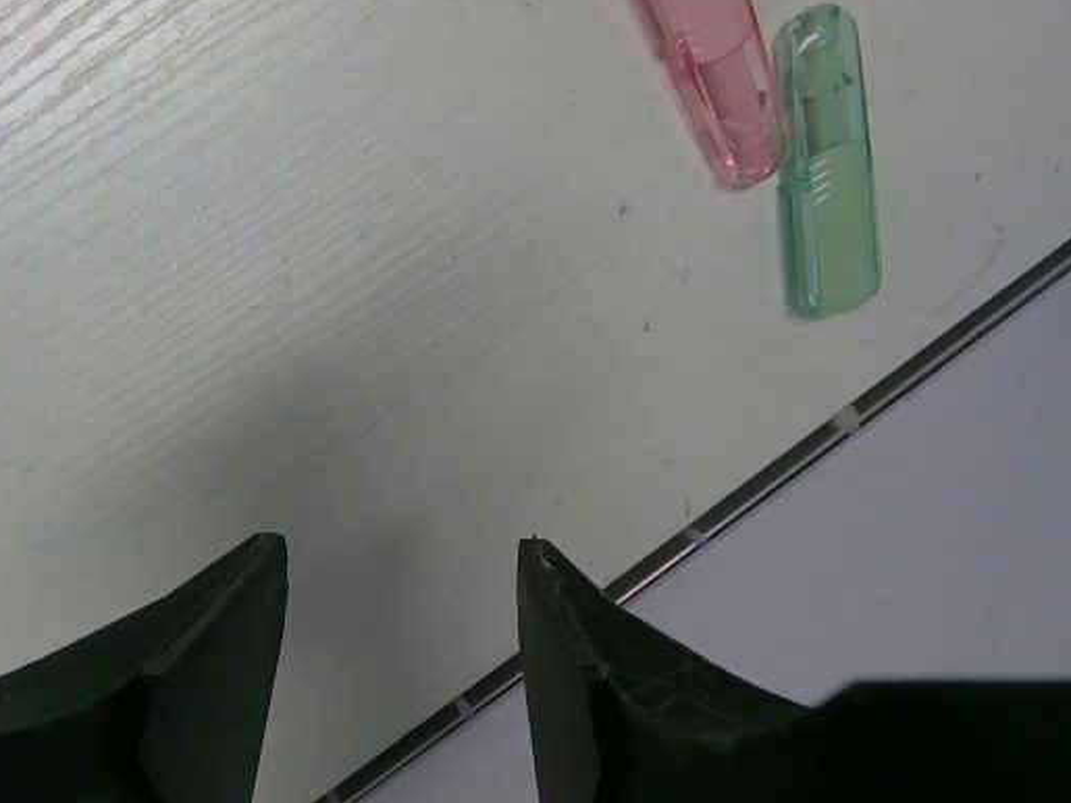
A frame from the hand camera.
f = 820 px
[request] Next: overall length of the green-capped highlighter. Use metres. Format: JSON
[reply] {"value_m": 0.085}
